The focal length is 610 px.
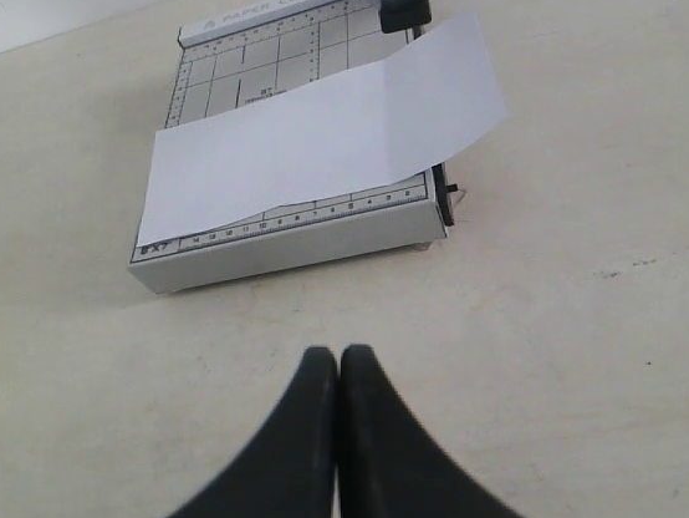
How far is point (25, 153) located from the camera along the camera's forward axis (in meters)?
0.52

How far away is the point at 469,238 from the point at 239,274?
130mm

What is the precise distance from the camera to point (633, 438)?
25.3cm

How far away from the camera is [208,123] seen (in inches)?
15.64

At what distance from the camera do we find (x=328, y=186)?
33.0 cm

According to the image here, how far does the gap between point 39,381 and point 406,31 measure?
309mm

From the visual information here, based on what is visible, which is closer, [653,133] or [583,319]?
[583,319]

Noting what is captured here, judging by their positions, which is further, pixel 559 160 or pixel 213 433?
pixel 559 160

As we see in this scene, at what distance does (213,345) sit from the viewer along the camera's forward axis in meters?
0.34

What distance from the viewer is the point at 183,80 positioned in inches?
17.20

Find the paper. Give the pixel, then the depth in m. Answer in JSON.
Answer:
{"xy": [319, 138], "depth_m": 0.355}

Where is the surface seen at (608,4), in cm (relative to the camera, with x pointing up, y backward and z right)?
(16.5, -39.4, 17.1)

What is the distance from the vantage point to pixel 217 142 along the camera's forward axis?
0.38 m

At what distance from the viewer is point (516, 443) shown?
26.6 centimetres

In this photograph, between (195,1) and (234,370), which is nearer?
(234,370)

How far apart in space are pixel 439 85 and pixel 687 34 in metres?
0.15

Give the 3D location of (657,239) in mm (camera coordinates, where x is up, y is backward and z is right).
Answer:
(9, -295, 148)

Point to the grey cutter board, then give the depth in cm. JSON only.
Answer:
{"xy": [256, 66], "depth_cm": 41.7}

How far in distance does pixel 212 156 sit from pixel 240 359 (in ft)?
0.42
